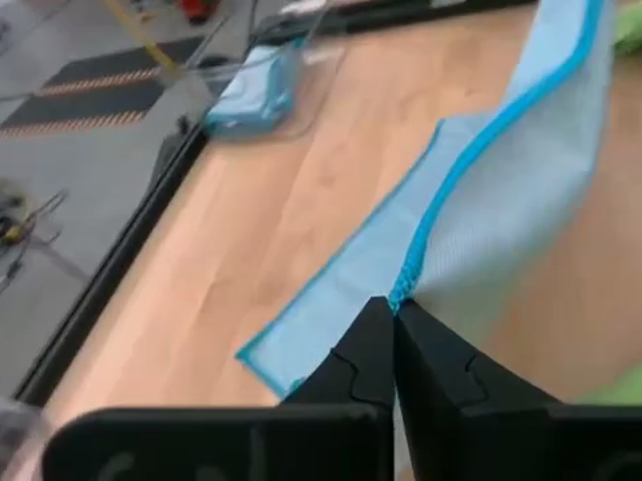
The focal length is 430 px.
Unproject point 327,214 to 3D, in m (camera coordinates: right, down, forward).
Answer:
(0.007, -0.026, 0.426)

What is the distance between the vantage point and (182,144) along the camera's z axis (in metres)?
0.565

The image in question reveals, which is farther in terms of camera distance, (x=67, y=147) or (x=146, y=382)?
(x=67, y=147)

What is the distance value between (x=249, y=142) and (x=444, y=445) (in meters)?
0.524

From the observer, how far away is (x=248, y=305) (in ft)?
1.266

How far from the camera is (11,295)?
1.969 metres

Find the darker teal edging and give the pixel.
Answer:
(468, 159)

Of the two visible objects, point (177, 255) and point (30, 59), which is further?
point (30, 59)

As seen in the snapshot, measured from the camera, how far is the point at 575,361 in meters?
0.264

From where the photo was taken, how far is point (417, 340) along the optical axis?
79 millimetres

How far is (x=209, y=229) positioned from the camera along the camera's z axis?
47.1cm

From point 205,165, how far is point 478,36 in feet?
1.258

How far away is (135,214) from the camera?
0.501m

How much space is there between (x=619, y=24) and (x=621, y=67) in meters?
0.042

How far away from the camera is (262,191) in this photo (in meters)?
0.481

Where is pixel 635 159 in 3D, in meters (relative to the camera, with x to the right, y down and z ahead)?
(0.265, -0.068, 0.343)

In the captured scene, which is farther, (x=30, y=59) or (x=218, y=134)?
(x=30, y=59)

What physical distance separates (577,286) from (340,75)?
16.44 inches
